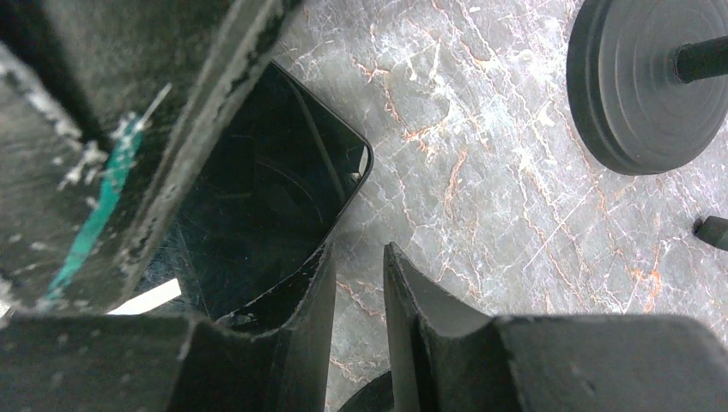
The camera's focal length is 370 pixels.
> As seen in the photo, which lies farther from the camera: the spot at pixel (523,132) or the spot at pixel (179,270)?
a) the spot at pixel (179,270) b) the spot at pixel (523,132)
b
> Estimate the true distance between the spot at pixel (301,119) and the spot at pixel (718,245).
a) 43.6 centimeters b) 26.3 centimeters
b
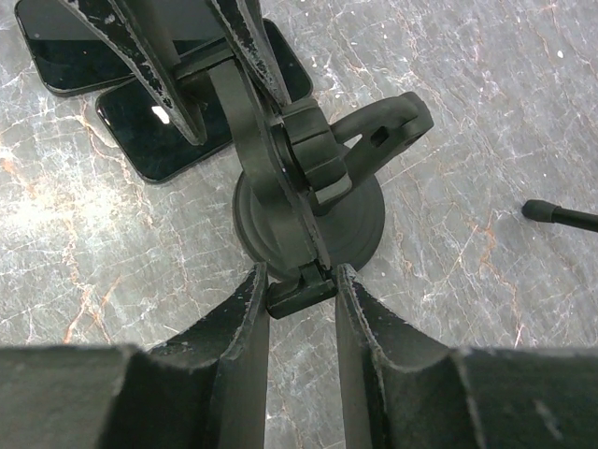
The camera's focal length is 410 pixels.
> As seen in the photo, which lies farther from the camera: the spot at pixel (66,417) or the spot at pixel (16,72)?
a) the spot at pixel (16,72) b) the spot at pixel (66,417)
a
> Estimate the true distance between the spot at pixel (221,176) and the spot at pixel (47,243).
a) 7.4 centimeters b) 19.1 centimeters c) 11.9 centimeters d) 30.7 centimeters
c
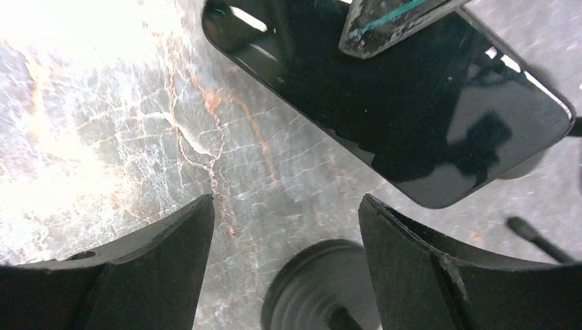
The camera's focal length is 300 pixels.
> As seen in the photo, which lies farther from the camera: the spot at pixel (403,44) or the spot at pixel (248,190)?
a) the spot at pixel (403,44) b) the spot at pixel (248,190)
b
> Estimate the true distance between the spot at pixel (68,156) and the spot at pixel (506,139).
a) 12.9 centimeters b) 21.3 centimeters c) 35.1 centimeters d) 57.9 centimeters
b
